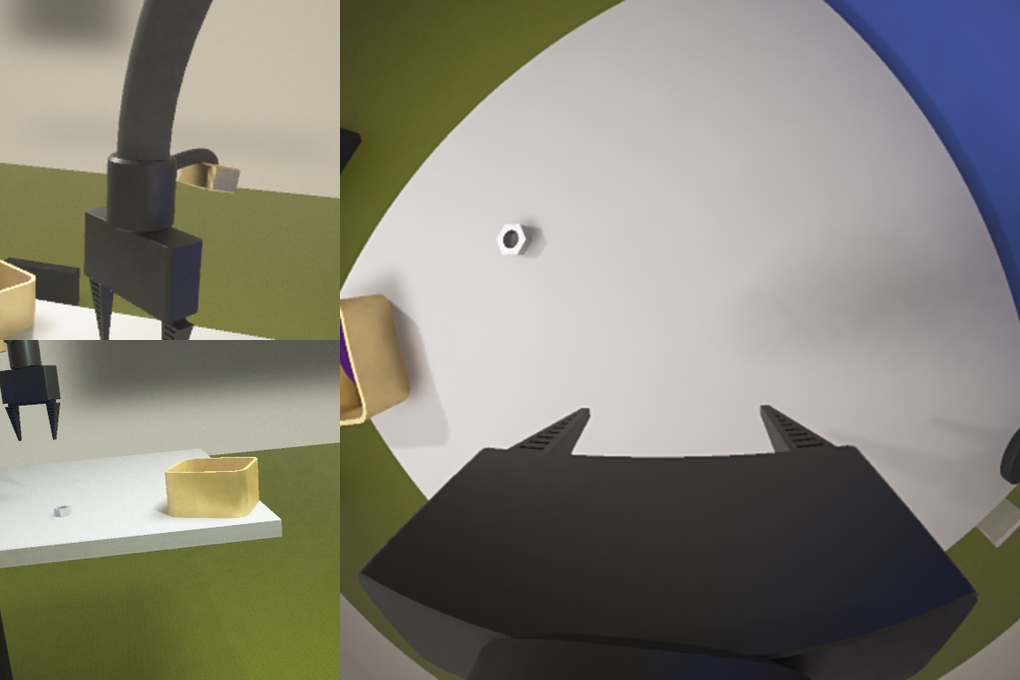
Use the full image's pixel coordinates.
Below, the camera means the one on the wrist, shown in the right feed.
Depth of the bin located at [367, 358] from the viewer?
Depth: 25 cm.
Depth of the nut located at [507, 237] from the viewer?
Depth: 27 cm.
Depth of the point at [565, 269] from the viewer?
Depth: 27 cm.
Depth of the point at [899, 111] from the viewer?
Depth: 23 cm.
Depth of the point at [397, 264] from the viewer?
Depth: 28 cm.
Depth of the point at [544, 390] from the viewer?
Depth: 29 cm.
